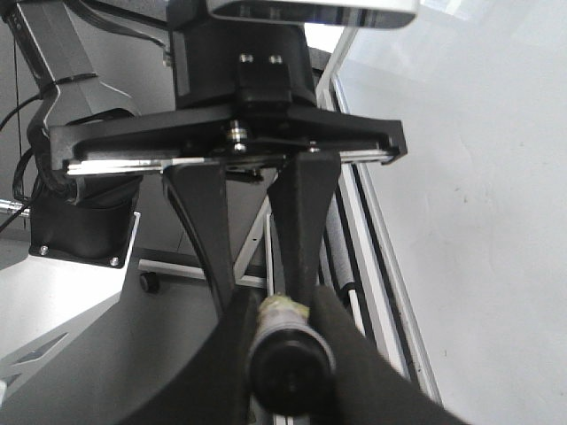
Work out how far point column 415, row 380 is from the camera's viewpoint. Use a full sentence. -> Looking through the camera, point column 415, row 380 is about 42.2 centimeters away.
From where this photo was taken, how far away is point column 267, row 220? Tell me briefly. -> Point column 267, row 220 is at a depth of 106.1 centimeters.
How far is it from point column 415, row 380 over to point column 267, row 220? Use a full sentence. -> The distance separating point column 415, row 380 and point column 267, row 220 is roughly 67.4 centimeters.
in the picture how much farther away point column 36, row 148 is than point column 137, row 169
Use a full sentence. -> The range offset of point column 36, row 148 beyond point column 137, row 169 is 18.8 centimeters.
What is the Euclidean distance between point column 36, row 148 and point column 483, row 114? Use a full sentence. -> The distance of point column 36, row 148 from point column 483, row 114 is about 39.4 centimeters.
Report the depth value at point column 483, row 114. Use a full sentence. -> Relative to the camera, point column 483, row 114 sits at a depth of 40.2 centimeters.
Point column 204, row 160 or point column 346, row 85: which one is nearer the camera? Use a full sentence. -> Comparing point column 204, row 160 with point column 346, row 85, the nearer to the camera is point column 204, row 160.
